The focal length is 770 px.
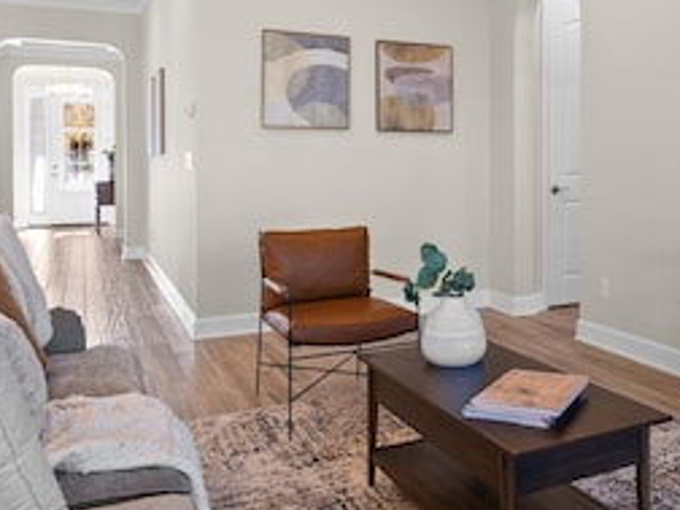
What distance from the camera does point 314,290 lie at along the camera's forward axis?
4.18 meters

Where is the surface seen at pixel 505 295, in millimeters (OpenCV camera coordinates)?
(1251, 295, 5682)

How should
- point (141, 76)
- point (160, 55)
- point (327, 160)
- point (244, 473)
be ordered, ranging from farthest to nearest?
1. point (141, 76)
2. point (160, 55)
3. point (327, 160)
4. point (244, 473)

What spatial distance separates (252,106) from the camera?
17.2ft

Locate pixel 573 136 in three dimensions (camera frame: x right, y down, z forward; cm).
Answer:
(178, -90, 560)

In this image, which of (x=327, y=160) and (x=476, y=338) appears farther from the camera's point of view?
(x=327, y=160)

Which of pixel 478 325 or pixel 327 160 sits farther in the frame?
pixel 327 160

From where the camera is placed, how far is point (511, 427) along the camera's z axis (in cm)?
211

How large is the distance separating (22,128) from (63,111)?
0.77 metres

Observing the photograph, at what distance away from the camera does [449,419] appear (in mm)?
2257

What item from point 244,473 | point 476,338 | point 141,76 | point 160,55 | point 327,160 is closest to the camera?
point 476,338

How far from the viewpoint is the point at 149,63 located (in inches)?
328

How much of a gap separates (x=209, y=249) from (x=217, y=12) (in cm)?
153

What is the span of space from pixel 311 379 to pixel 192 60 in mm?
2334

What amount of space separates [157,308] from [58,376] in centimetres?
390

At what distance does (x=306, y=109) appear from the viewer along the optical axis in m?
5.35

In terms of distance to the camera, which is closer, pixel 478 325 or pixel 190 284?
pixel 478 325

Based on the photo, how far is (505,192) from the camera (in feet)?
18.4

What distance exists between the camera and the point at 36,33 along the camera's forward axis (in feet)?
30.7

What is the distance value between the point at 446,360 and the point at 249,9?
11.0 feet

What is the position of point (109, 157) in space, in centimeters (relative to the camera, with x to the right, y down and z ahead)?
(-378, -175, 1423)

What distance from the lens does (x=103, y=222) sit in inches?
584

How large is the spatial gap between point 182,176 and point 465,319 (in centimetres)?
386
